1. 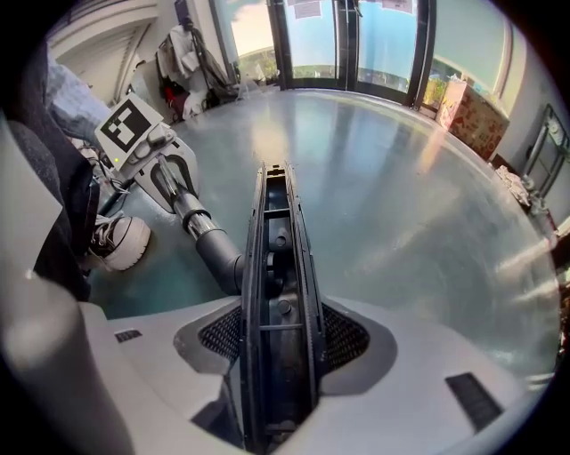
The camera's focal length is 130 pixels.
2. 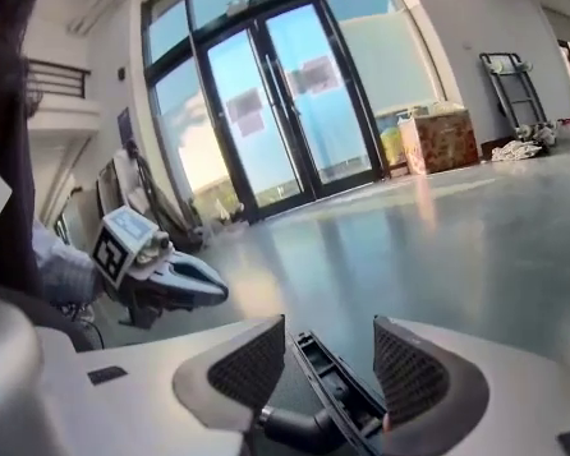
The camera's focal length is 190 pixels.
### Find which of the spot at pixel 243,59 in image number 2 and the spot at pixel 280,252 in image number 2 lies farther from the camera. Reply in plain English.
The spot at pixel 243,59 in image number 2, I'd say.

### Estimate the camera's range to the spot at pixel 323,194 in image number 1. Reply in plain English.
Its depth is about 8.5 inches.

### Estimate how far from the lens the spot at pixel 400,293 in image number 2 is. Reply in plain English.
Its depth is about 12.7 inches.

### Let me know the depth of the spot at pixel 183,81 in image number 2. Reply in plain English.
The camera is 87.8 inches from the spot at pixel 183,81 in image number 2.

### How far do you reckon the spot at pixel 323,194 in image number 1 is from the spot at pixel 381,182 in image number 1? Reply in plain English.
My estimate is 5.1 inches.

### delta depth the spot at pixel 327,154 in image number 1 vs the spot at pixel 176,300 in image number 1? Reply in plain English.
5.4 inches behind.

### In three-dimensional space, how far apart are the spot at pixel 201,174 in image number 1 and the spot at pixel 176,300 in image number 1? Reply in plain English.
Somewhere around 11.9 inches.

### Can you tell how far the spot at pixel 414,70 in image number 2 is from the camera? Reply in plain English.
58.4 inches from the camera.

